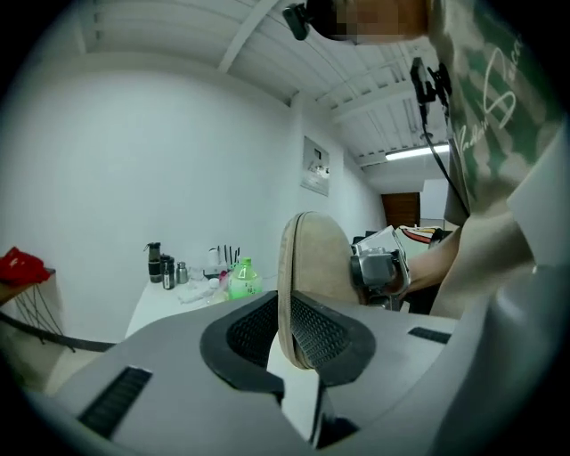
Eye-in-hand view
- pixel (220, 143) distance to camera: 0.96 m
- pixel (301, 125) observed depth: 1.25 m
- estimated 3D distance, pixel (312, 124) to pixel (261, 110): 0.60 m
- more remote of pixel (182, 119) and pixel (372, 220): pixel (372, 220)
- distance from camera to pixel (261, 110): 1.16 m
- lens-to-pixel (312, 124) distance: 1.35 m
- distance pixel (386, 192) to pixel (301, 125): 4.08 m
